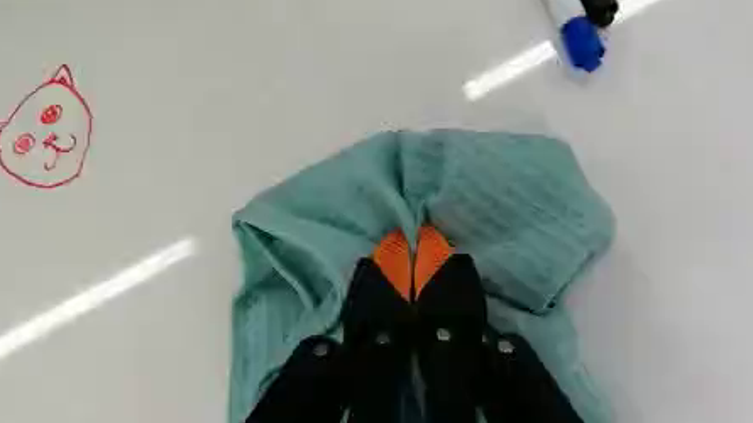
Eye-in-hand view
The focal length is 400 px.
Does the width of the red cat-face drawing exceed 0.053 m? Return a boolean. True
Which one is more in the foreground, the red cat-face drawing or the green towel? The green towel.
